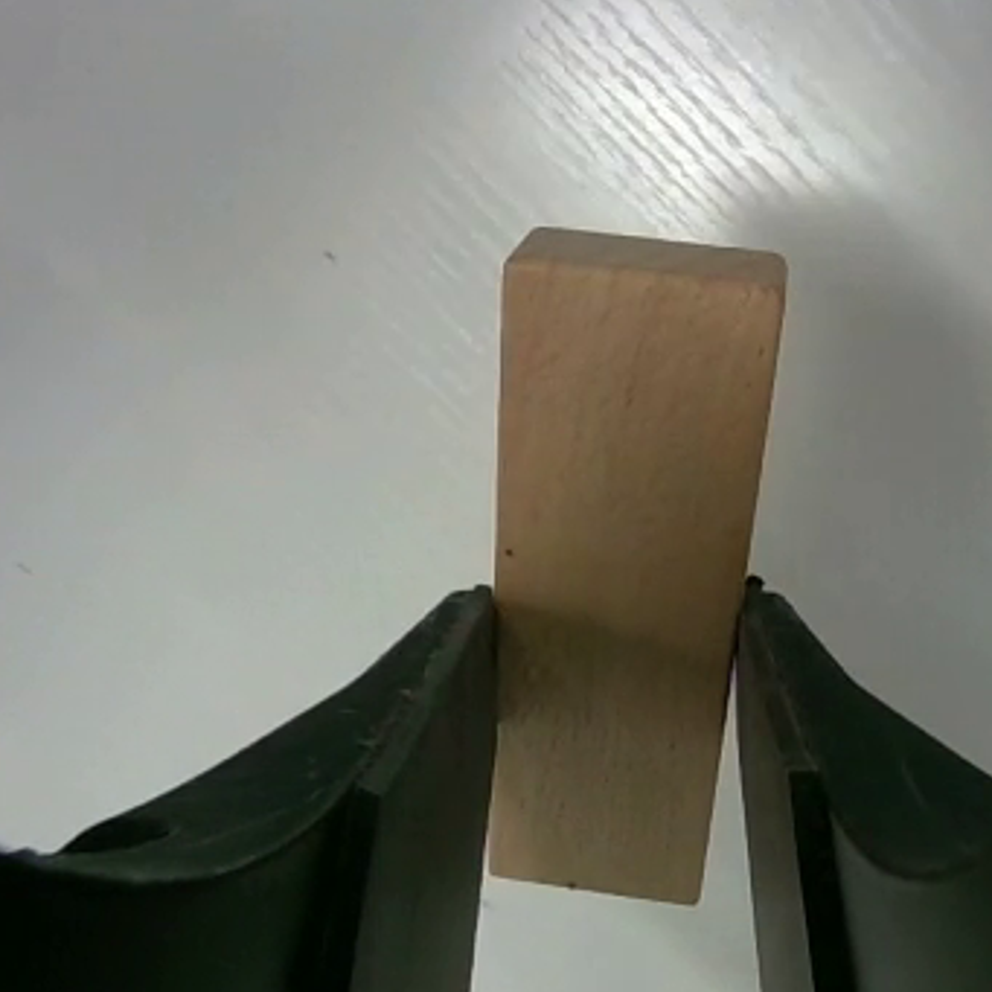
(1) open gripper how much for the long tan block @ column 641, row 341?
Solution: 1in
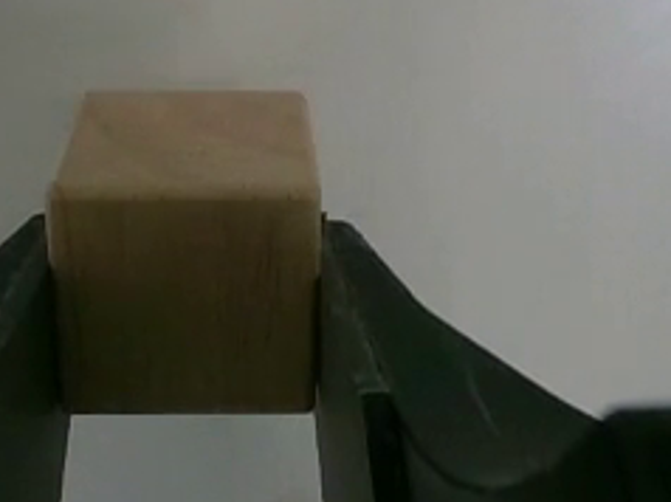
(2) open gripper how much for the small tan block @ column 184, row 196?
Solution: 1in
